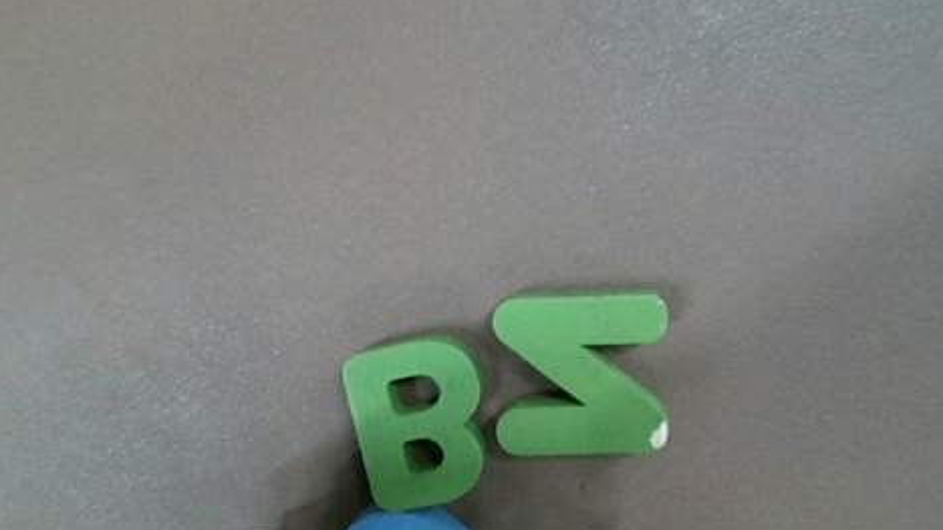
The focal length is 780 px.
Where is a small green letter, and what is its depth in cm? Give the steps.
Location: (424, 446)
Endpoints: (404, 342), (441, 503)
Apparent size = √((441 − 404)² + (503 − 342)²) = 165 px
Real size ≈ 3.1 cm
Depth = focal length × real size ÷ apparent size = 780 × 3.1 ÷ 165 = 14.7 cm
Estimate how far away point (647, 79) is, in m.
0.145
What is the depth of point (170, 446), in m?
0.158
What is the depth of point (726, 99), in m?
0.144
